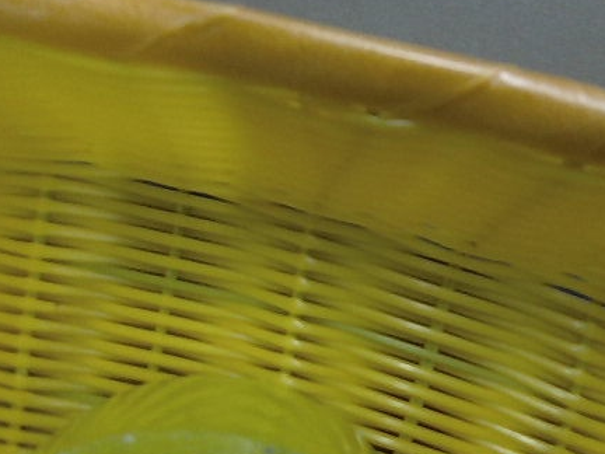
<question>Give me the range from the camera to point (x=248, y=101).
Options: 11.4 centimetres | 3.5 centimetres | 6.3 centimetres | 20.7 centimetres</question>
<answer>11.4 centimetres</answer>
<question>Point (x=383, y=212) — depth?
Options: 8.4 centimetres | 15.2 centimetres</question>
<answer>15.2 centimetres</answer>
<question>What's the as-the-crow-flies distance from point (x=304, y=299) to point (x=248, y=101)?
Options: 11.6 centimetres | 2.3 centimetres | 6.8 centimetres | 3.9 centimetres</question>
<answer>6.8 centimetres</answer>
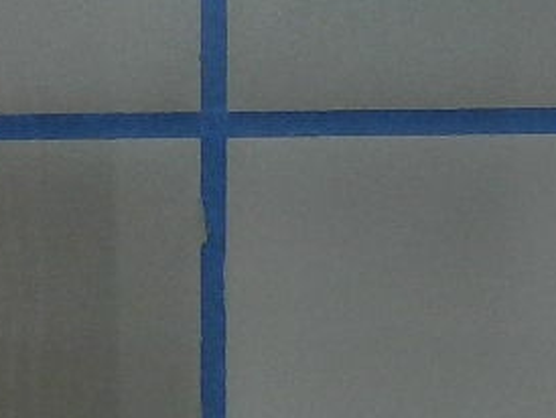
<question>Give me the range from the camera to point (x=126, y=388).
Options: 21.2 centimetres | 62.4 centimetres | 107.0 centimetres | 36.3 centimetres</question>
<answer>36.3 centimetres</answer>
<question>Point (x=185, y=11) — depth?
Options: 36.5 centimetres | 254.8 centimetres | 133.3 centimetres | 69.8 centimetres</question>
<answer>36.5 centimetres</answer>
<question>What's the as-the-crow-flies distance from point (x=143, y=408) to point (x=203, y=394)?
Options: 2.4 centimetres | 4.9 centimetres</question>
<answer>2.4 centimetres</answer>
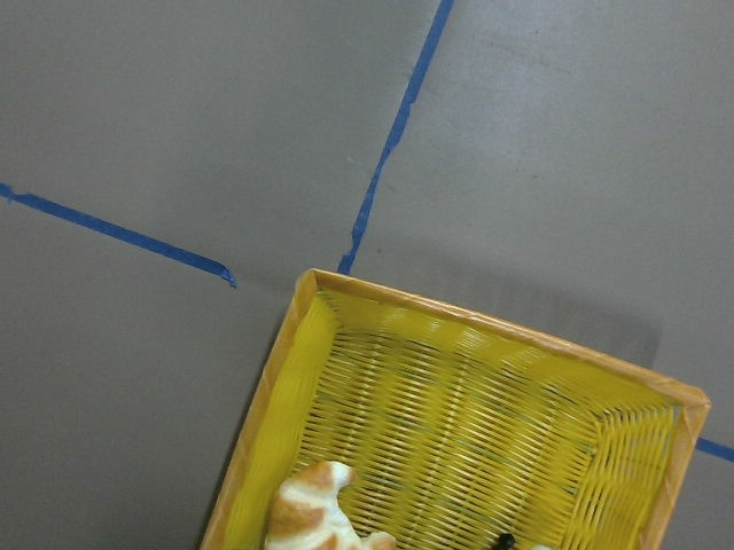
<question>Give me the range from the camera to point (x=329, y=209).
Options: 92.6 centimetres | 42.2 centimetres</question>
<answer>42.2 centimetres</answer>
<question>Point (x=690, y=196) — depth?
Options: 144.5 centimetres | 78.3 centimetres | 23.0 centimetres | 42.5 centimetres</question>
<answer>42.5 centimetres</answer>
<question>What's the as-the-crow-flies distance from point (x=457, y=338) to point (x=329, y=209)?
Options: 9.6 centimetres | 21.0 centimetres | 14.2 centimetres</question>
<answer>14.2 centimetres</answer>
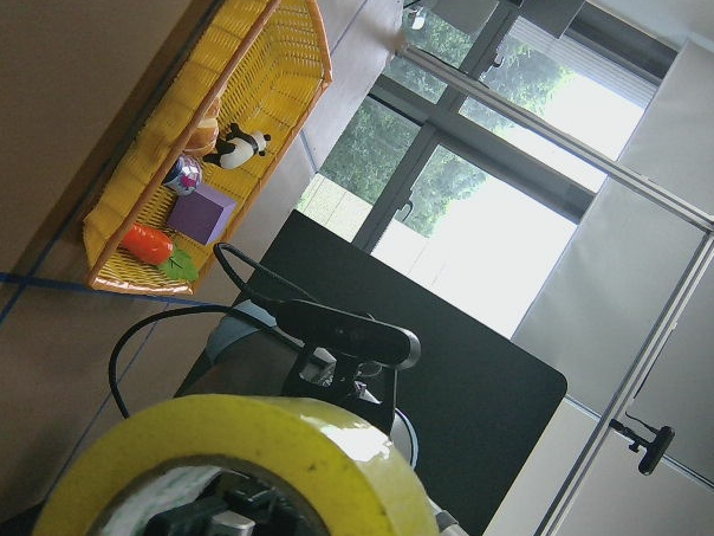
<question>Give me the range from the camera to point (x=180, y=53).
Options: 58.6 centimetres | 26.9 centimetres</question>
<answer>58.6 centimetres</answer>
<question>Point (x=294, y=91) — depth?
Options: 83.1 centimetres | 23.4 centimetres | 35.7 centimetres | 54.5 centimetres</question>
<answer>83.1 centimetres</answer>
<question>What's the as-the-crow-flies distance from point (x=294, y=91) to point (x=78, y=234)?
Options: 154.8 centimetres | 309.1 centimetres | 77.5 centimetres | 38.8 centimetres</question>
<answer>38.8 centimetres</answer>
